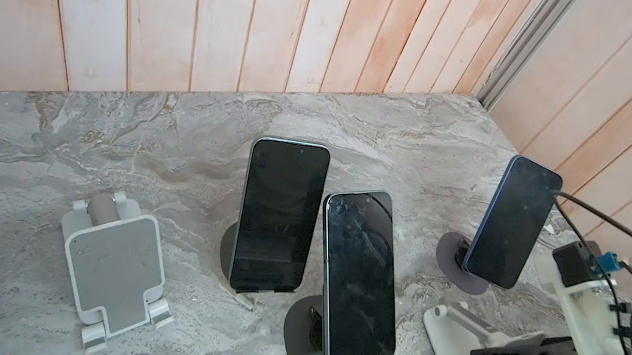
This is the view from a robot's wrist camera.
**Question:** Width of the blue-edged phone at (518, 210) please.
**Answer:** 7.2 cm

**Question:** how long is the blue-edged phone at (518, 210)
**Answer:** 14.4 cm

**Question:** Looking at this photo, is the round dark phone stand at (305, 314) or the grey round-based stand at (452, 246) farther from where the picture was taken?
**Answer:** the grey round-based stand

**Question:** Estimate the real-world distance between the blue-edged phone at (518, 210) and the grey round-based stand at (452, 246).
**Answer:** 11.5 cm

